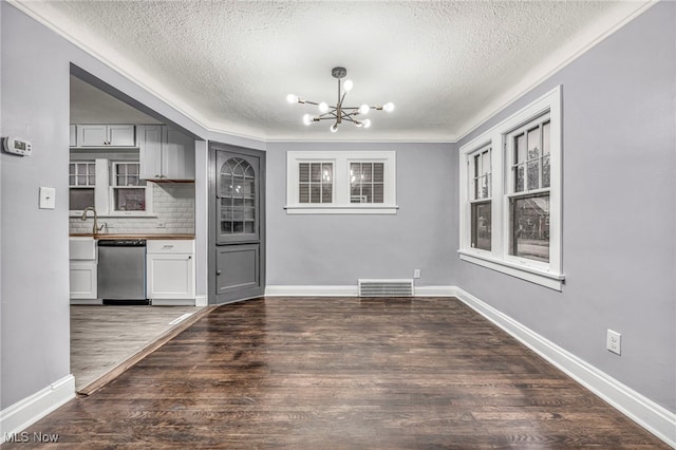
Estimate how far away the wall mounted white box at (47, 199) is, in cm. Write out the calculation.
Edge pixels: (47, 186), (47, 209)
True span ≈ 13.8 cm
Span in pixels = 209 - 186 = 23 px
Focal length ≈ 290 px
Depth = focal length × true span / span in pixels = 290 × 13.8 / 23 = 174.0 cm
